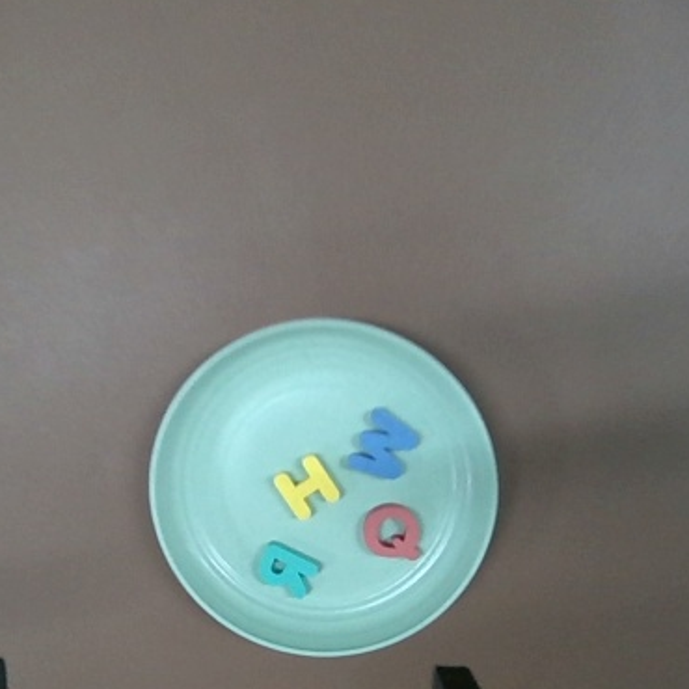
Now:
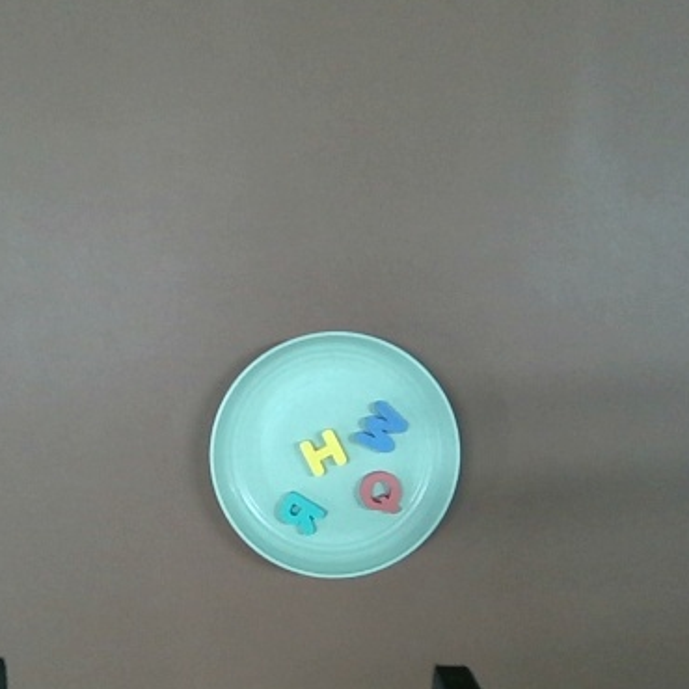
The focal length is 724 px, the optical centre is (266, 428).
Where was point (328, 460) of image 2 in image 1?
[315, 497]
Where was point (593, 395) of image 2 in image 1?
[684, 367]
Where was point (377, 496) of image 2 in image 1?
[387, 538]
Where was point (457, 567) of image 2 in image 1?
[510, 621]
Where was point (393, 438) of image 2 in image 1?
[402, 457]
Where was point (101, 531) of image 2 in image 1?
[34, 612]
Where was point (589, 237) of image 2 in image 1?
[659, 139]
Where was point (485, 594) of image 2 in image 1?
[553, 655]
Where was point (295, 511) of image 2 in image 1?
[278, 568]
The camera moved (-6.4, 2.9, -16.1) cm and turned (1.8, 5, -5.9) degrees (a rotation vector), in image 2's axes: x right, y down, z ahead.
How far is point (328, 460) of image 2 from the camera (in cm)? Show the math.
Same point in image 1: (315, 497)
Lens distortion: small
Without the rotation = (315, 497) rotated by (-1.8, -5, 5.9) degrees = (243, 521)
Shift in x = 243 - 328 = -85 px
Pixels from centre = 243 - 266 = -23 px
Depth = (focal length * move right - pixels from centre * move ahead) / shift = (724 * (-6.4) - (-23) * (-16.1)) / (-85) = (-4633.6 - 370.3) / (-85) = -5003.9 / (-85) = 58.9 cm
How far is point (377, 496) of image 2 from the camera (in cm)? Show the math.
Same point in image 1: (387, 538)
Lens distortion: small
Without the rotation = (387, 538) rotated by (-1.8, -5, 5.9) degrees = (310, 569)
Shift in y = 569 - 496 = 73 px
Pixels from centre = 569 - 428 = 141 px
Depth = (focal length * move down - pixels from centre * move ahead) / shift = (724 * 2.9 - 141 * (-16.1)) / 73 = (2099.6 - (-2270.1)) / 73 = 4369.7 / 73 = 59.9 cm
